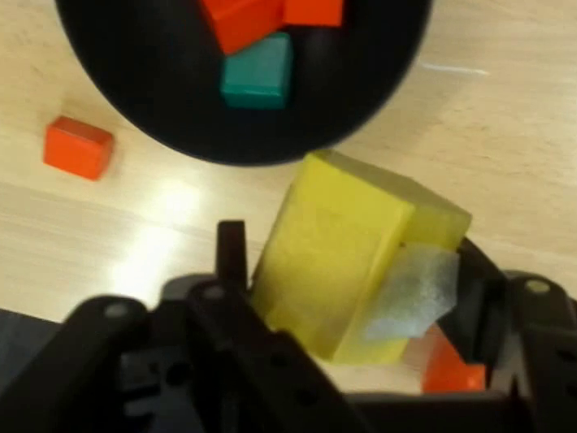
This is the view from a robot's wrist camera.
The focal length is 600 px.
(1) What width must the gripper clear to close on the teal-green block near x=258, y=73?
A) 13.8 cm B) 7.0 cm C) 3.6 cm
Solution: C
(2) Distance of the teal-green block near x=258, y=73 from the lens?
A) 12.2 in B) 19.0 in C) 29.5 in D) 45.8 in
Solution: A
